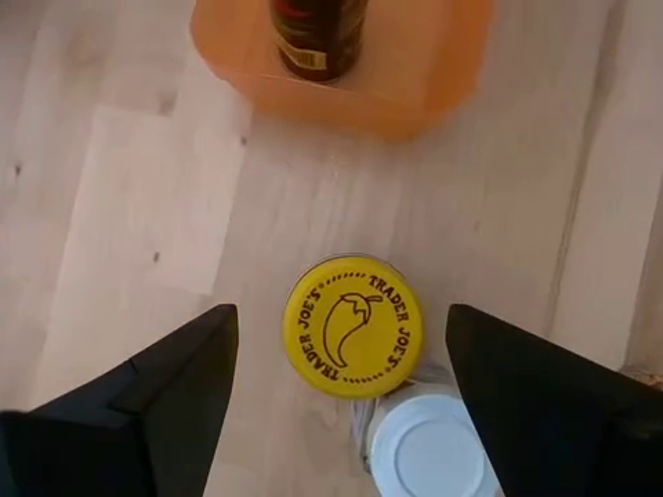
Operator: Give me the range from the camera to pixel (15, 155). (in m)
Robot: 0.254 m.
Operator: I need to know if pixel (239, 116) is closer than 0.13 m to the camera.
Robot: No.
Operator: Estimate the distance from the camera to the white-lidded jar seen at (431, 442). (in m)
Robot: 0.149 m.
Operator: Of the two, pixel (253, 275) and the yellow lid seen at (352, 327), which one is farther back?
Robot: Pixel (253, 275).
